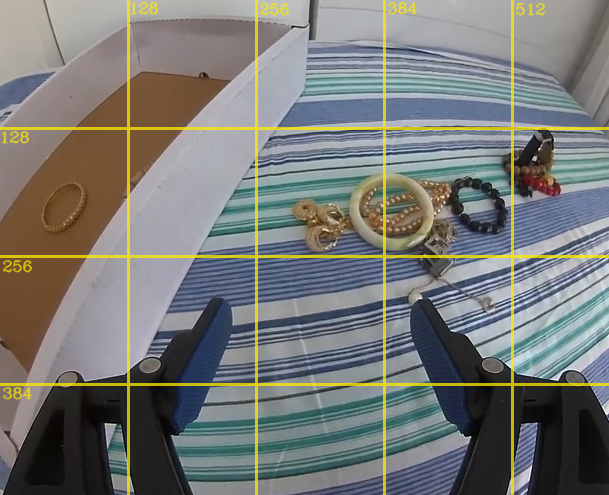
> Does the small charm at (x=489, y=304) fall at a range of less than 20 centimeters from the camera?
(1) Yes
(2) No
2
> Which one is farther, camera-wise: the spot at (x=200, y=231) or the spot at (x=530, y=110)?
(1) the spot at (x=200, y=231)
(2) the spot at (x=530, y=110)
2
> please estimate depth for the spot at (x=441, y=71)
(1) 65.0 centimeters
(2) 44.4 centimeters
2
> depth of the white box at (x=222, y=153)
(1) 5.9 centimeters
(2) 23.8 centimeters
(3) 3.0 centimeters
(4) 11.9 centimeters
2
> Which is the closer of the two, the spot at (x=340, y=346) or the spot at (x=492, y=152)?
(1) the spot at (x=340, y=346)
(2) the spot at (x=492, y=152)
1
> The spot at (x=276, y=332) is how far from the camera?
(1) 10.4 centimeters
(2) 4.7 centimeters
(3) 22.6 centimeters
3
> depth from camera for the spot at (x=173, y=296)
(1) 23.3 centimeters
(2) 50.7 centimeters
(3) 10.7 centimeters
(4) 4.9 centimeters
1
